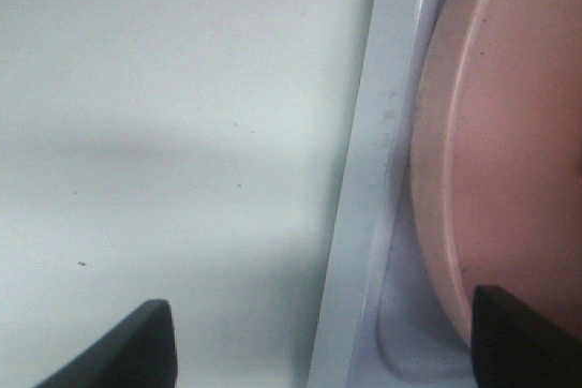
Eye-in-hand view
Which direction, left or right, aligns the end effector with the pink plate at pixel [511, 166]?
I'd say right.
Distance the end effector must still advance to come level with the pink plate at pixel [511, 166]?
About 8.0 centimetres.
